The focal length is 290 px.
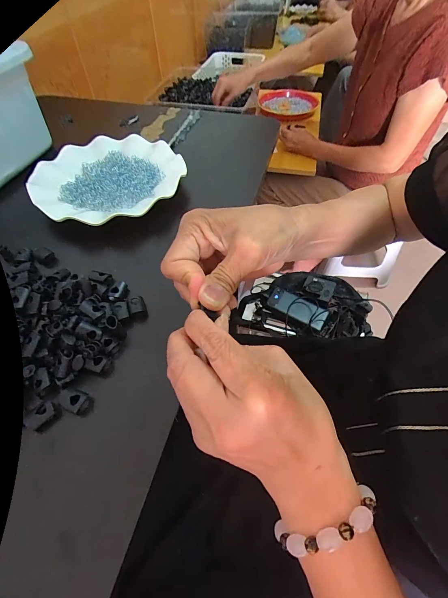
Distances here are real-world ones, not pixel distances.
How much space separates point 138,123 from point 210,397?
523 millimetres

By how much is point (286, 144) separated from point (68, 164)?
63.7cm

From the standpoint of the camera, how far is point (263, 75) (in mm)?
801

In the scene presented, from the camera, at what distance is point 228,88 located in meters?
0.794

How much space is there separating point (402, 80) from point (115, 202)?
0.688 meters

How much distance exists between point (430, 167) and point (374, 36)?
0.688 metres

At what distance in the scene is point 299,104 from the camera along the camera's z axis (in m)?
1.038

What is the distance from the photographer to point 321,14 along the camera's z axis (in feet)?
5.539

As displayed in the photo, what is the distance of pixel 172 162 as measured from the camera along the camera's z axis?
386 mm

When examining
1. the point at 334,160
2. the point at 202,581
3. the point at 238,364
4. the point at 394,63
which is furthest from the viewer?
the point at 334,160

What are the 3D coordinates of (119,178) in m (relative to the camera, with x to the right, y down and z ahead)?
(-0.133, -0.154, 0.376)

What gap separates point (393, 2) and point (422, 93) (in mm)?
257

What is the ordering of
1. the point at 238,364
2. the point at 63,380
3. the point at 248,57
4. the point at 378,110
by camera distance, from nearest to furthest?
the point at 238,364 < the point at 63,380 < the point at 378,110 < the point at 248,57

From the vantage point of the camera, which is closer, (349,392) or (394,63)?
(349,392)

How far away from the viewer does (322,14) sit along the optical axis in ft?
5.525

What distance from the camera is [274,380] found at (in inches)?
5.56

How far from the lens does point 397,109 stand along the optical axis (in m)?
0.665

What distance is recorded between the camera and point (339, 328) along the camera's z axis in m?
0.687

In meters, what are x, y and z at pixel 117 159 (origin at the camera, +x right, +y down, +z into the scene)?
(-0.148, -0.194, 0.406)

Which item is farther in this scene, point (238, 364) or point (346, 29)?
point (346, 29)

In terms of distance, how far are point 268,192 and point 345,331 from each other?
49.5 centimetres

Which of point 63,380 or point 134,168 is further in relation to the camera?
point 134,168

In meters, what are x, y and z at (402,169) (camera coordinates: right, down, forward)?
(0.484, -0.350, 0.794)
